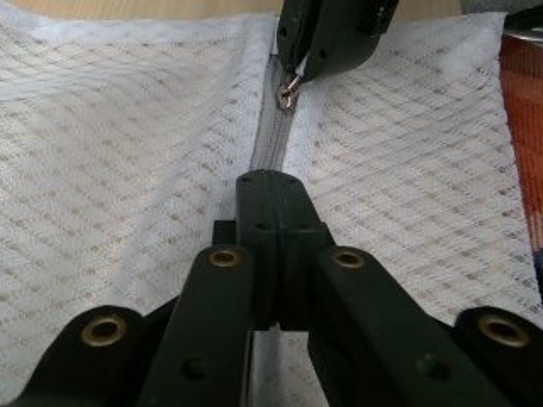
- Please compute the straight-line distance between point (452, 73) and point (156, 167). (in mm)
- Straight line: 105 mm.
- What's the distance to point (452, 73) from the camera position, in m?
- It's about 0.13 m away.
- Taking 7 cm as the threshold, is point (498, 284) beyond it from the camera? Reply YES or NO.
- YES
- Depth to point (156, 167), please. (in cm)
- It's about 12 cm away.
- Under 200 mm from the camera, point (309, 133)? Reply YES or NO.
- YES
